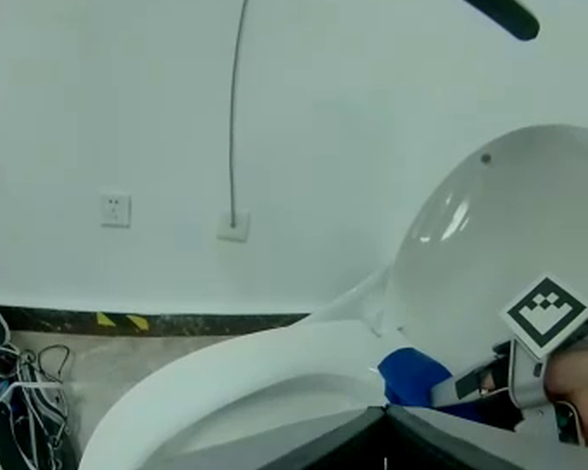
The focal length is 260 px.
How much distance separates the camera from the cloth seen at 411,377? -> around 9.9 inches
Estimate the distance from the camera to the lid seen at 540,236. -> around 9.4 inches
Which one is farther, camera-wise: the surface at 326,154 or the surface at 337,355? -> the surface at 326,154
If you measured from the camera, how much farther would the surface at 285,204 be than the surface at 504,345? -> around 25.8 inches
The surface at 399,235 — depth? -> around 37.4 inches
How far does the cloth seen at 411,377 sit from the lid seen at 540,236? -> around 10.0 inches
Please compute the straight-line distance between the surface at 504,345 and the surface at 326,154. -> around 28.5 inches
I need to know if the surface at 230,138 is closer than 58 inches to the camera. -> yep
